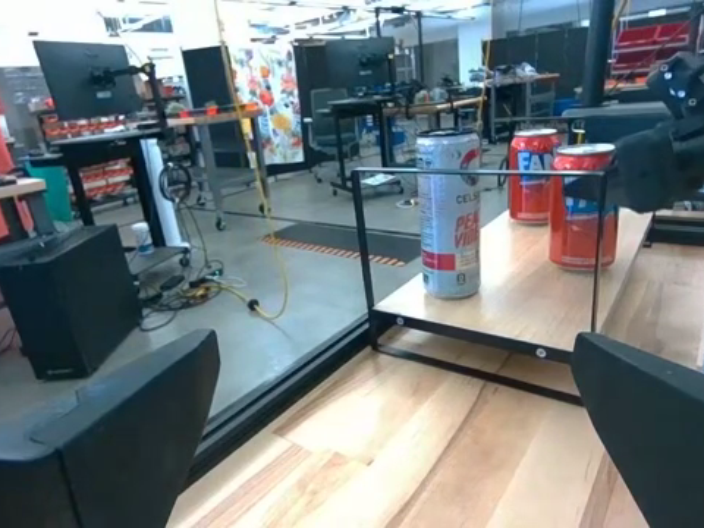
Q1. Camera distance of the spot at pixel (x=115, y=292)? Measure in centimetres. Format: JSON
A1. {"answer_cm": 227}

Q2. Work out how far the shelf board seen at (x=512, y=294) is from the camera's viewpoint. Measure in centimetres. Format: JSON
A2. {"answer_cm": 45}

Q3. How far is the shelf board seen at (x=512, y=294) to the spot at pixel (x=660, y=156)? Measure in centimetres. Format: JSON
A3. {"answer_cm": 17}

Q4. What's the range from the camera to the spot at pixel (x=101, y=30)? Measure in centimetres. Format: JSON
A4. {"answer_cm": 402}

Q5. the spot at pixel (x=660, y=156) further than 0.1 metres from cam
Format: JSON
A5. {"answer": true}

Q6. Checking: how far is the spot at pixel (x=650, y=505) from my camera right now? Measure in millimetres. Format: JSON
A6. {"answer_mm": 83}

